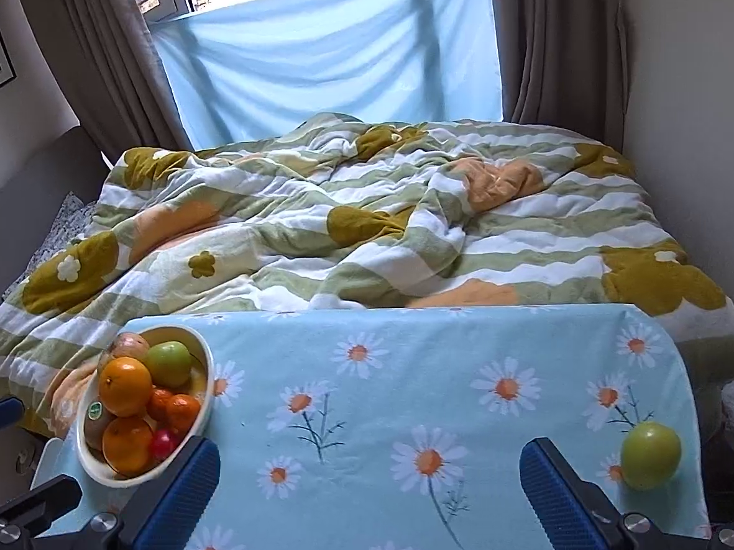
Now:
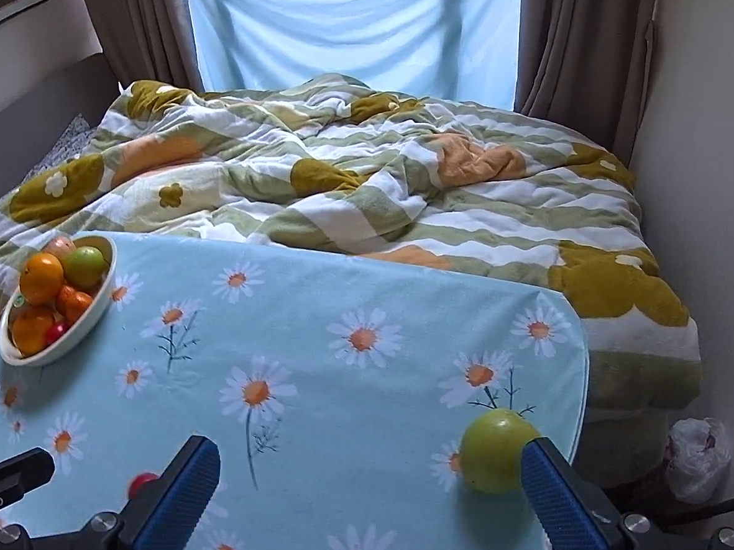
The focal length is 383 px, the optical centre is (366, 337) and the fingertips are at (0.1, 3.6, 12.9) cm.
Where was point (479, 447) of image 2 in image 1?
[639, 457]
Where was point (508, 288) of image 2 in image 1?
[600, 312]
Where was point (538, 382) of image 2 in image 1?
[650, 390]
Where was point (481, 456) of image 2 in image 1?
[643, 463]
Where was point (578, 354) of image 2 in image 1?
[674, 360]
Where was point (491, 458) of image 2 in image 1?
[652, 463]
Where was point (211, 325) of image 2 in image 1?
[351, 405]
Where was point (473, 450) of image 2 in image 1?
[634, 461]
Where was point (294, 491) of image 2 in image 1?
[496, 540]
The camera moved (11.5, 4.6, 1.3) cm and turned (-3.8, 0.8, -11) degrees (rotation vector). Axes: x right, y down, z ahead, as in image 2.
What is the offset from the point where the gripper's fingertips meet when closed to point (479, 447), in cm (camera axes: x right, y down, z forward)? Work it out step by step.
Match in image 1: (639, 457)
Lens distortion: too large to triangulate
Depth by eye ~ 21.9 cm
Right of the camera ~ 6.9 cm
Down from the camera ~ 6.7 cm
Offset = (right, down, depth) - fingertips = (6.9, 6.7, 21.9) - (0.1, 3.6, 12.9) = (6.8, 3.1, 9.0) cm
Between the fingers? no
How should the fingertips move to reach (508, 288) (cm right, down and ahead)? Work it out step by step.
Match in image 1: (600, 312)
Lens distortion: too large to triangulate
Depth by eye ~ 34.2 cm
Right of the camera ~ 13.4 cm
Down from the camera ~ -4.6 cm
Offset = (right, down, depth) - fingertips = (13.4, -4.6, 34.2) - (0.1, 3.6, 12.9) = (13.3, -8.2, 21.3) cm
Between the fingers? no
